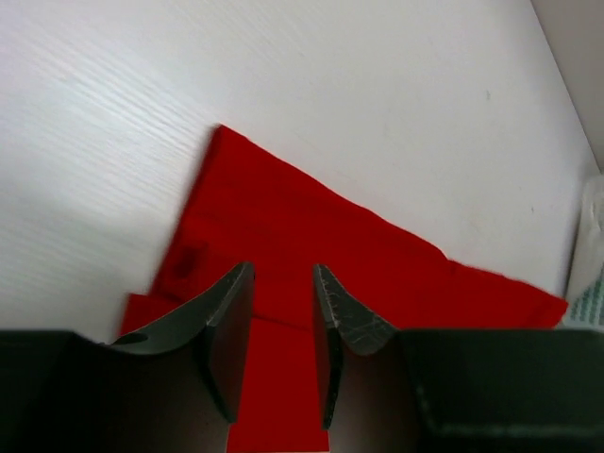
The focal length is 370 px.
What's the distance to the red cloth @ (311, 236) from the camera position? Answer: 28.2cm
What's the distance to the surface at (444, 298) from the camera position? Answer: 39.8cm
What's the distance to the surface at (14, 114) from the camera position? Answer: 17.1cm
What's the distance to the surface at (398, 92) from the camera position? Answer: 33.5cm
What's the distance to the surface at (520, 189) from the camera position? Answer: 50.6cm
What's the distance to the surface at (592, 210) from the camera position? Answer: 66.0cm
